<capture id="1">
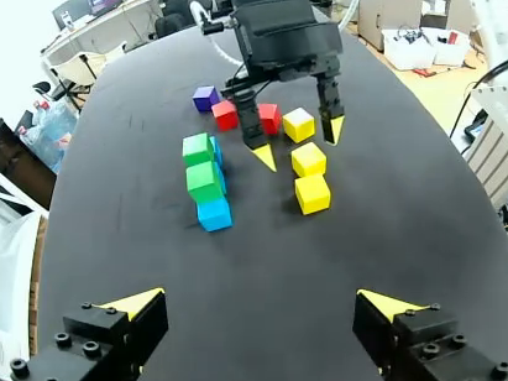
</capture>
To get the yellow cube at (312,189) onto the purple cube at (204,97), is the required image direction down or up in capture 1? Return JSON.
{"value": "up"}
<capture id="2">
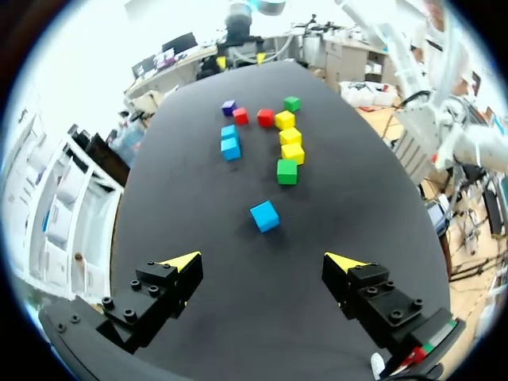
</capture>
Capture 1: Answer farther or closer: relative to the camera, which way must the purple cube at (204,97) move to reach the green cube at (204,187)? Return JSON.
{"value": "closer"}
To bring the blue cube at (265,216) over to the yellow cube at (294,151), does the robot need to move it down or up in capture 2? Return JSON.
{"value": "up"}
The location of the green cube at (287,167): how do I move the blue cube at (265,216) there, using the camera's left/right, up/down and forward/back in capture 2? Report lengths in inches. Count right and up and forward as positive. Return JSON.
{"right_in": 1.4, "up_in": 2.9, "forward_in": 1.4}
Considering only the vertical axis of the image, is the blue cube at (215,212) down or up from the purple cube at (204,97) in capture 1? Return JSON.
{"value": "down"}
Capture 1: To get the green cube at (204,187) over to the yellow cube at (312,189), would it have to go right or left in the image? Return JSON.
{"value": "right"}
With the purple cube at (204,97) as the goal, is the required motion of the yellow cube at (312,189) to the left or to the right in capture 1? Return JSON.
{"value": "left"}
